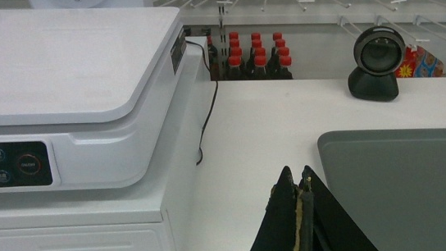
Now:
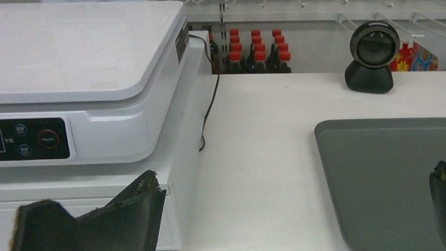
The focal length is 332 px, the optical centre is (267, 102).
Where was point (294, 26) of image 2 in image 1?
[295, 29]
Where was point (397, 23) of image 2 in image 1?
[400, 26]
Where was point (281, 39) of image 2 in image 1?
[282, 43]
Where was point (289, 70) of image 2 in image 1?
[290, 75]
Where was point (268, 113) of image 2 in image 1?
[269, 123]
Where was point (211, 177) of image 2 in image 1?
[209, 193]
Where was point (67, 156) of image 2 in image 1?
[50, 182]
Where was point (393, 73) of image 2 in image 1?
[398, 80]
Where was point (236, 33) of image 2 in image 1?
[236, 36]
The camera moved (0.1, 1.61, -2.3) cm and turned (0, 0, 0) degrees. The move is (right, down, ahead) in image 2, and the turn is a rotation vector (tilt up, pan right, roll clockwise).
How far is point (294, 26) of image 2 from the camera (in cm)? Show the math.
In image 1: (295, 29)
Lens distortion: small
Corrected for the turn = (295, 29) rotated by (0, 0, 0) degrees = (295, 29)
Shift in y = 29 − 26 = 3 px, too small to triangulate
Depth by eye ≈ 111.5 cm
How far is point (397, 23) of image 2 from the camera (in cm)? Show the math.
In image 1: (400, 26)
Lens distortion: small
Corrected for the turn = (400, 26) rotated by (0, 0, 0) degrees = (400, 26)
Shift in x = 400 − 397 = 3 px, too small to triangulate
Depth by eye ≈ 113.3 cm
